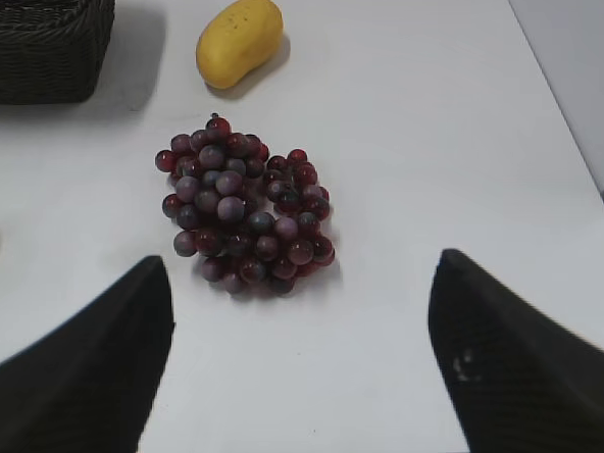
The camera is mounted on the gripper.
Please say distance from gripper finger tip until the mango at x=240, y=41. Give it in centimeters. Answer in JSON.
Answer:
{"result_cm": 37.1}
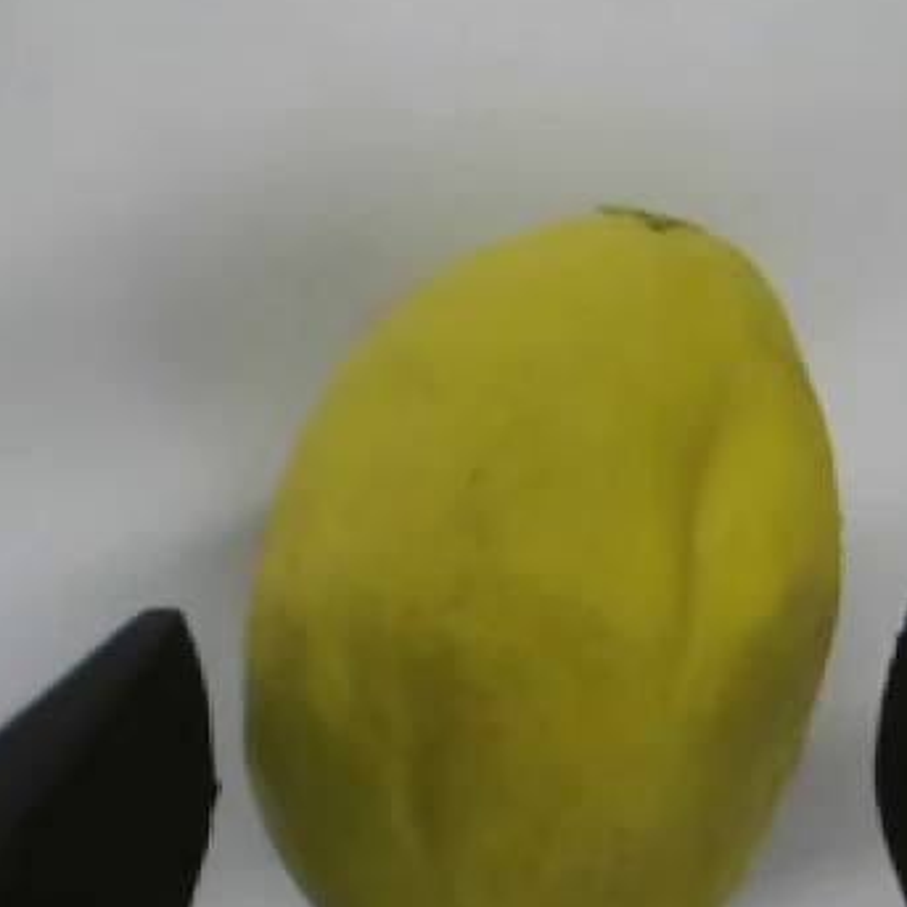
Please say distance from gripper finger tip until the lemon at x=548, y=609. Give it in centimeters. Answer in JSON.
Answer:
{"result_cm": 1.9}
